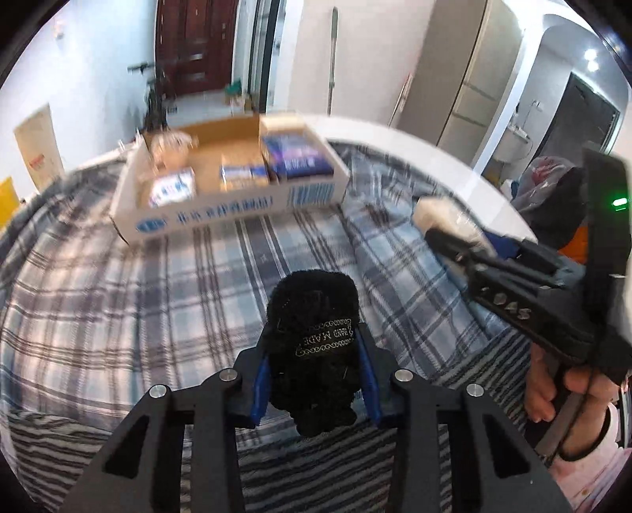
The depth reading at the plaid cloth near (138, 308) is 0.155 m.
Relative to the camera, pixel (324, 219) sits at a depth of 0.248 m.
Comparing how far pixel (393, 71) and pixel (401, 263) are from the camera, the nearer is pixel (401, 263).
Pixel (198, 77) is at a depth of 2.539 m.
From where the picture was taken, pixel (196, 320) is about 0.162 m away.
